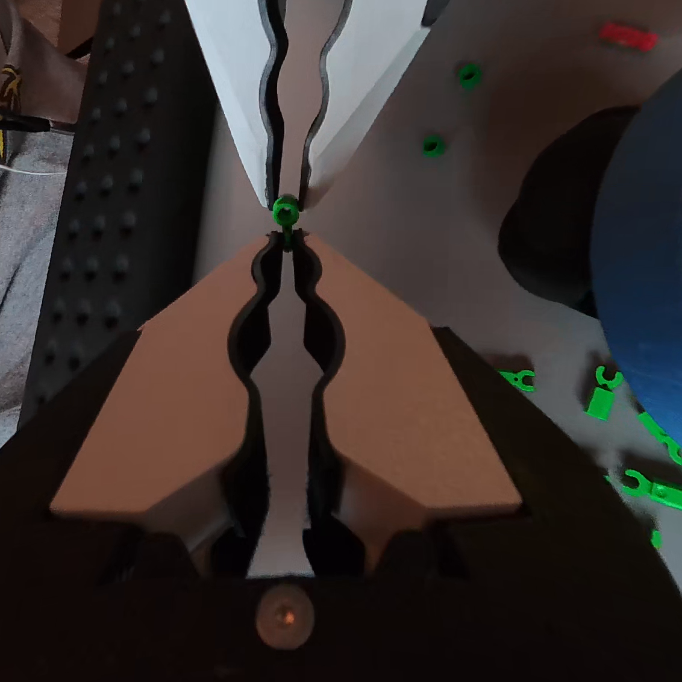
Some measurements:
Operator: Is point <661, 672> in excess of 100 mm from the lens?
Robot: no
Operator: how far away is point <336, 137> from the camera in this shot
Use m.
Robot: 0.132 m
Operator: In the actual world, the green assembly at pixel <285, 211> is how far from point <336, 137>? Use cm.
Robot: 2.9 cm
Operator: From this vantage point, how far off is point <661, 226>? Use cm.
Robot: 8.4 cm
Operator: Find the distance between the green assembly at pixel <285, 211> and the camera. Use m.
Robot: 0.149 m
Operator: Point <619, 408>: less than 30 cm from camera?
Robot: yes
